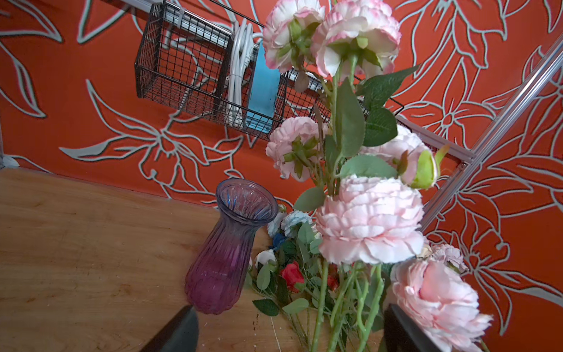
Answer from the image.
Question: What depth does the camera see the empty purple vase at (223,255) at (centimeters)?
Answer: 38.0 centimeters

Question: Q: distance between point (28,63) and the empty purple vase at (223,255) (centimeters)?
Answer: 49.8 centimeters

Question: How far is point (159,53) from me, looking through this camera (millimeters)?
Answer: 465 millimeters

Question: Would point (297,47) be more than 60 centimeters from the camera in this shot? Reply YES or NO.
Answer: NO

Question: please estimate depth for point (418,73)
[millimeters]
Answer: 600 millimeters

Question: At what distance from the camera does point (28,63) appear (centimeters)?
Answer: 46.2 centimeters

